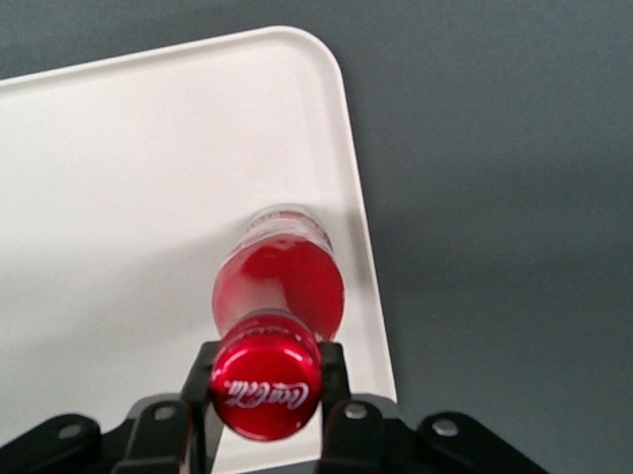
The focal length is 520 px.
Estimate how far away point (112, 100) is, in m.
0.29
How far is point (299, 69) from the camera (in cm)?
29.5
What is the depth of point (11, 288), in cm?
31.0
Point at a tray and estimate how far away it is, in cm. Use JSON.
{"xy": [54, 216], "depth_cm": 30.4}
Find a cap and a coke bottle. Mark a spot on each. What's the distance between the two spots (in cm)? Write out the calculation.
Cap: pixel (267, 373), depth ≈ 12.5 cm
Coke bottle: pixel (279, 286), depth ≈ 17.3 cm
Gap in the image plane ≈ 1.3 cm
Depth gap = 17.3 - 12.5 = 4.8 cm
Straight-line distance = √(gap in the image plane² + depth gap²) = √(1.3² + 4.8²) = 5.0 cm
